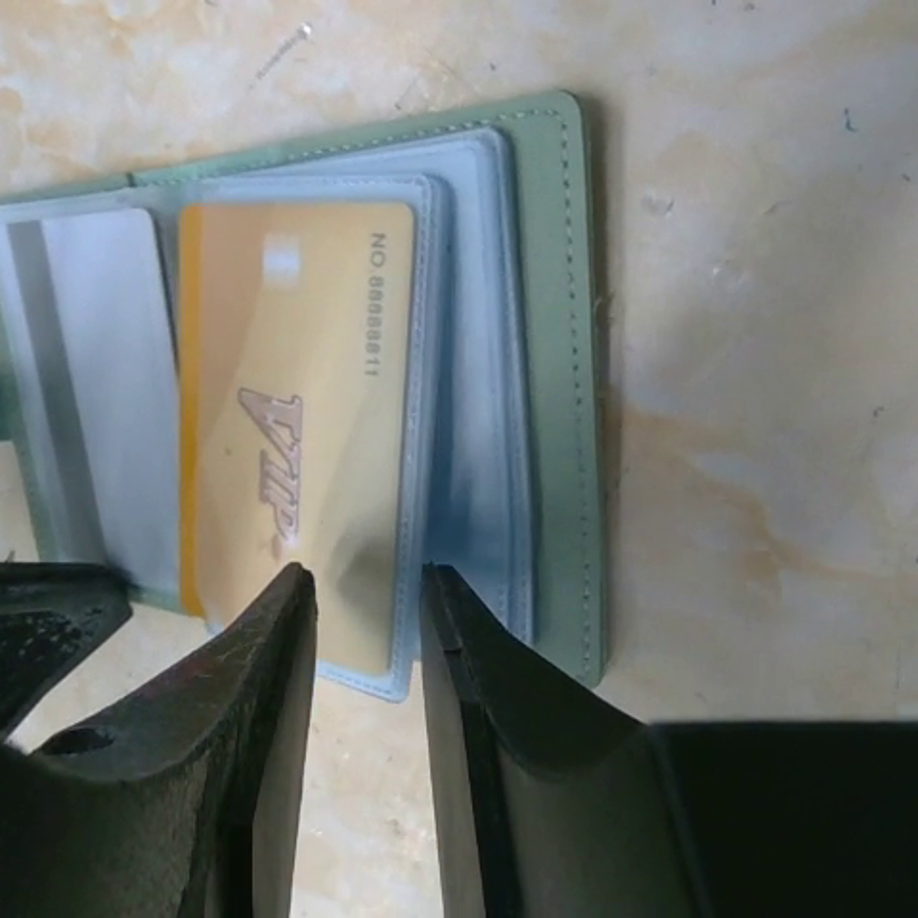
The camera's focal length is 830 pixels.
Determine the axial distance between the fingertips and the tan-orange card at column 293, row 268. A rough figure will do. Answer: approximately 4 cm
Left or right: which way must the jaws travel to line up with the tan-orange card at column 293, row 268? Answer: left
